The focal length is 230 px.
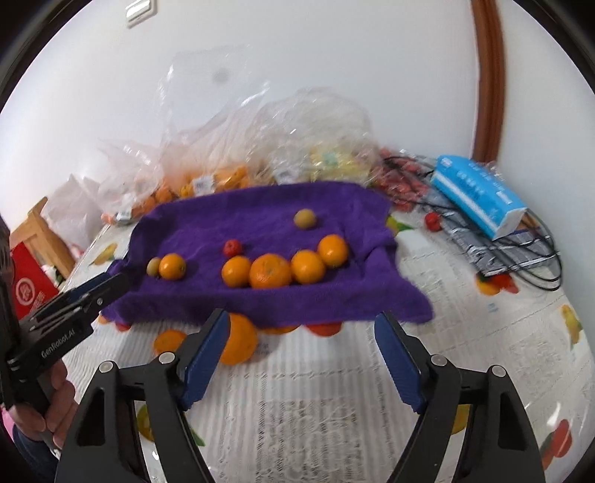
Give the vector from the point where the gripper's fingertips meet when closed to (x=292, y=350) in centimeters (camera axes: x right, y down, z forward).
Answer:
(-1.0, 5.0, 6.0)

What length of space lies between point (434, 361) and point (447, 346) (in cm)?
14.0

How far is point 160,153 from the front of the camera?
261mm

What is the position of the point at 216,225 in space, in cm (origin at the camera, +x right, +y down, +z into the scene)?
(-13.2, -4.1, 33.4)

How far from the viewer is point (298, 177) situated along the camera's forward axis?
0.350m

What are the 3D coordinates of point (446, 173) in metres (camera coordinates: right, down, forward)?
(0.233, -0.127, 0.300)

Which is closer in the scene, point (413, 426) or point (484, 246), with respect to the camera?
point (413, 426)

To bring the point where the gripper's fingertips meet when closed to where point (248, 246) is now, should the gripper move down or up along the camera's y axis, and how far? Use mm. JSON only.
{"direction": "up", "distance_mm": 44}

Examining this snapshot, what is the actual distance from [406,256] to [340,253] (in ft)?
0.298

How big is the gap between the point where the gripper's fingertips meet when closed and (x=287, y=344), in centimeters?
8.0

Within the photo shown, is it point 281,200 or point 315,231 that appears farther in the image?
point 281,200

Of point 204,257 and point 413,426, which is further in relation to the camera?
point 204,257

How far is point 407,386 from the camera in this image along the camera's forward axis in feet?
0.224

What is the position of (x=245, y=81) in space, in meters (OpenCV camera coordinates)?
(-0.088, -0.262, 0.272)

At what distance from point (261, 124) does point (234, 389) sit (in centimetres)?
33.3

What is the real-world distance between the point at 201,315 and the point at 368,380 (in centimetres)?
16.3

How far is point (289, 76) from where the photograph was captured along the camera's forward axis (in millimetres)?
367

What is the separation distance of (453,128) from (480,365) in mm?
536

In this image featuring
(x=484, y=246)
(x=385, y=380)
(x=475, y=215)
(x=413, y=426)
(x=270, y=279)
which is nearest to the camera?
(x=413, y=426)

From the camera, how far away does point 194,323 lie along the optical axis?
0.209 m

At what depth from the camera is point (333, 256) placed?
0.770 ft

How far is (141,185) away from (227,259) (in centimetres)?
22.7

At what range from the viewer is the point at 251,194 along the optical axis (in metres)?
0.343

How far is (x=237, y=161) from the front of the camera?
0.391 m

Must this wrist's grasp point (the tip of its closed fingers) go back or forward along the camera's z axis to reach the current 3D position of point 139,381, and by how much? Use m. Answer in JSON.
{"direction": "back", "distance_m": 0.072}

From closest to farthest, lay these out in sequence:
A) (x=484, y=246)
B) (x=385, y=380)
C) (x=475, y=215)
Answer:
1. (x=385, y=380)
2. (x=484, y=246)
3. (x=475, y=215)

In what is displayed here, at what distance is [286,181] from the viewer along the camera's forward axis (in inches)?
14.47
